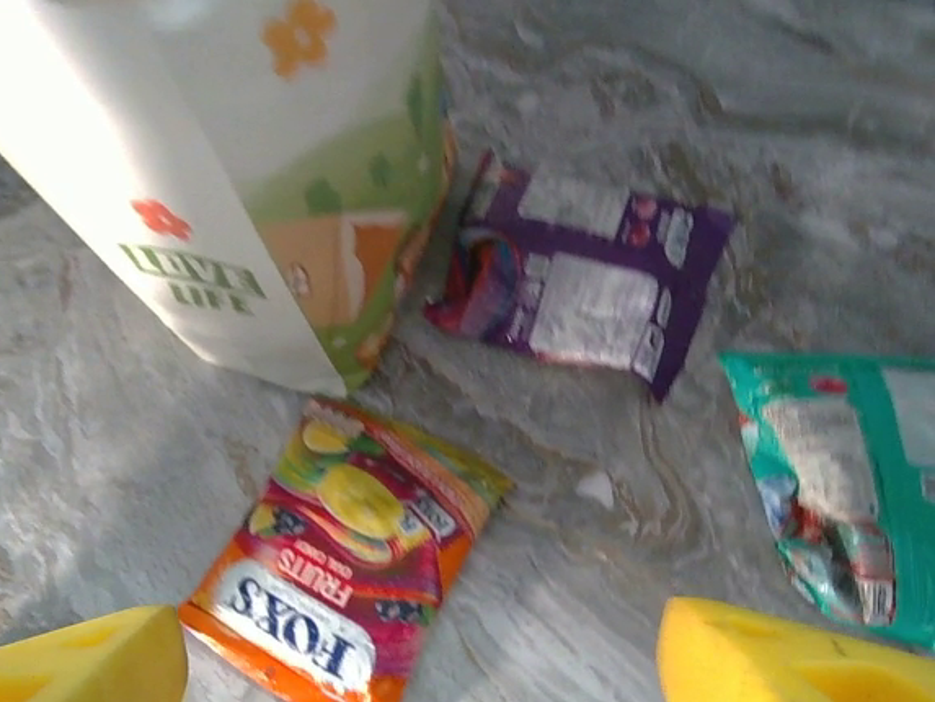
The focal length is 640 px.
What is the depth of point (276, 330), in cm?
33.6
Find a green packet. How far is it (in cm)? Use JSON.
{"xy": [834, 428], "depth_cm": 30.4}
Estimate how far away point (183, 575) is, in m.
0.38
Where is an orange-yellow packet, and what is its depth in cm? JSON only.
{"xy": [320, 599], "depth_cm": 32.8}
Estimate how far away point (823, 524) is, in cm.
29.8
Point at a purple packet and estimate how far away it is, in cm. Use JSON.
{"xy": [570, 270], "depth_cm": 37.5}
